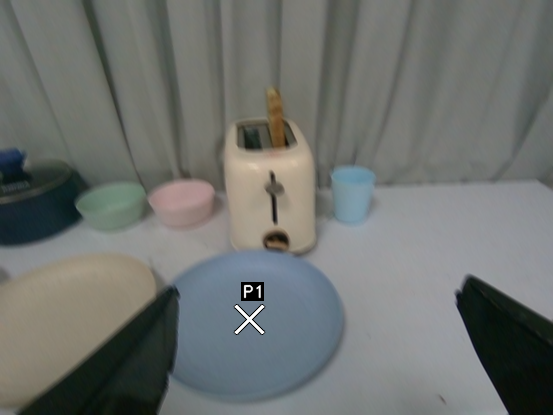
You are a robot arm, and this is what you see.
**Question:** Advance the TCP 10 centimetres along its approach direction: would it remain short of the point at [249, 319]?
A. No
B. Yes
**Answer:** B. Yes

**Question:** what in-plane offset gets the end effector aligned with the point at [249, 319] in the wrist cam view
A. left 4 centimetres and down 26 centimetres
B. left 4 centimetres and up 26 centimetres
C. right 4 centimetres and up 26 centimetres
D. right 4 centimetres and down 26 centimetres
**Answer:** A. left 4 centimetres and down 26 centimetres

